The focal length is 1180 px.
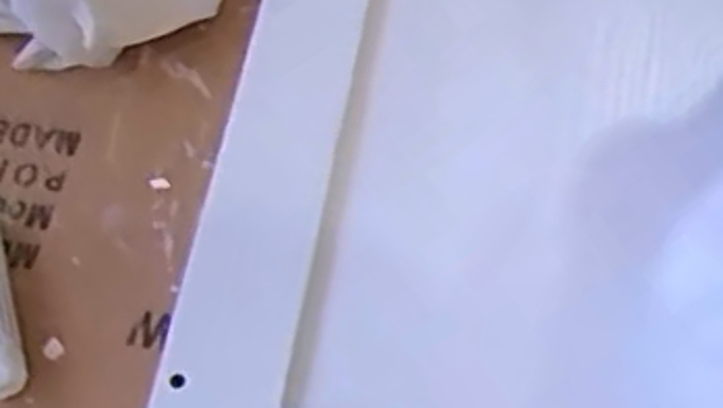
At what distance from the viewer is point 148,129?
42.8cm

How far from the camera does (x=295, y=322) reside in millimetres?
373

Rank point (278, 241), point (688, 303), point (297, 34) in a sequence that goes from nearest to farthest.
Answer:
point (688, 303)
point (278, 241)
point (297, 34)

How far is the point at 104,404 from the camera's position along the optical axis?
0.37 metres

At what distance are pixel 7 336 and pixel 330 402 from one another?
103mm

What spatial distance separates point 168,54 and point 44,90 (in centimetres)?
4.7

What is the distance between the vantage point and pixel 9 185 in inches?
16.19

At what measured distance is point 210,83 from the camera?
442mm

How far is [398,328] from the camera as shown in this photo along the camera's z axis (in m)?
0.37

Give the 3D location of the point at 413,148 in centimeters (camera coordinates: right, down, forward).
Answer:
(1.9, -2.0, 42.8)

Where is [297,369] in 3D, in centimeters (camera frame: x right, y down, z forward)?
(-2.0, 5.1, 36.6)

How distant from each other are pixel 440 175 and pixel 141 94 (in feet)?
0.37

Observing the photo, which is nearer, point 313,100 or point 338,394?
point 338,394

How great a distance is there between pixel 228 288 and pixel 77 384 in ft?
0.18

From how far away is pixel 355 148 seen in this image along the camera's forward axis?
0.41 m

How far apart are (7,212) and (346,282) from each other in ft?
0.40

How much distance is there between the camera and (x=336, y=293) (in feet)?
1.25

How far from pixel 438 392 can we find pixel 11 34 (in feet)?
0.69

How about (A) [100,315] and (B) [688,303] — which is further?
(A) [100,315]

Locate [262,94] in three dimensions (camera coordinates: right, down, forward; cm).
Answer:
(-3.5, -3.8, 41.1)

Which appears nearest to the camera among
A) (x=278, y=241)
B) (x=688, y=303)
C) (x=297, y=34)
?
(x=688, y=303)

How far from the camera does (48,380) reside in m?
0.37
